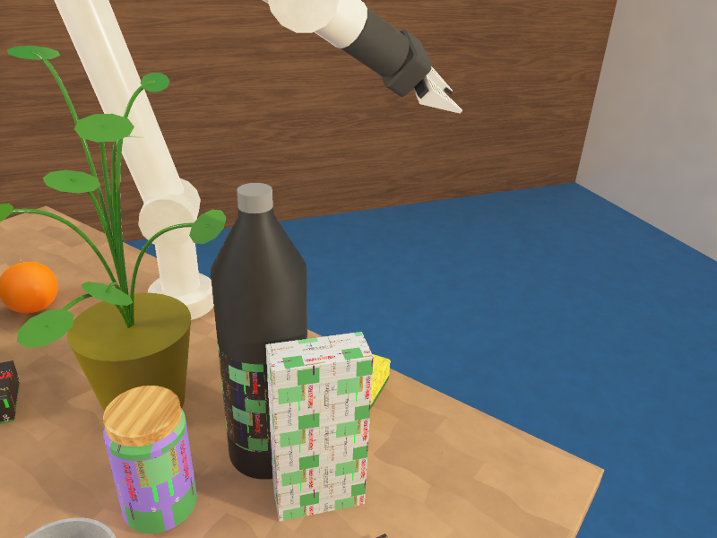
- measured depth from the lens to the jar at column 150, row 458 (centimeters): 52
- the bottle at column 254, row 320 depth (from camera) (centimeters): 53
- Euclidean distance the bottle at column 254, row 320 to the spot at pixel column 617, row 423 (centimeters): 188
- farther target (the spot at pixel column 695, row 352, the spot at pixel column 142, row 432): spot at pixel column 695, row 352
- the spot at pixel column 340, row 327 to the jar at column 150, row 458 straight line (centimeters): 197
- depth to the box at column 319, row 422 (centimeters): 54
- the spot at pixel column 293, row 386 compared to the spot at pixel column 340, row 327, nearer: spot at pixel column 293, row 386
